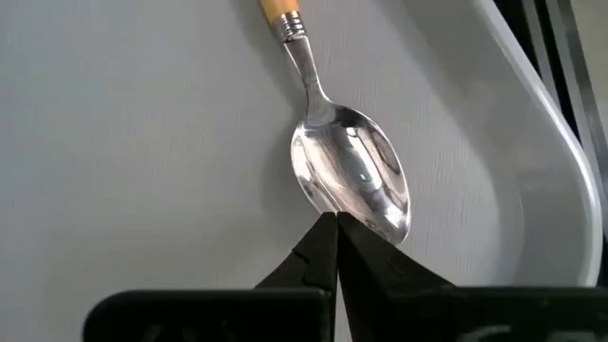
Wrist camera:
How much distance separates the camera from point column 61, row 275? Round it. Approximately 11 centimeters.
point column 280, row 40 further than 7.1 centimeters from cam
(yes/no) Yes.
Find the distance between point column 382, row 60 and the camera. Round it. Approximately 14 centimeters.
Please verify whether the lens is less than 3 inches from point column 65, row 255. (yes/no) No.
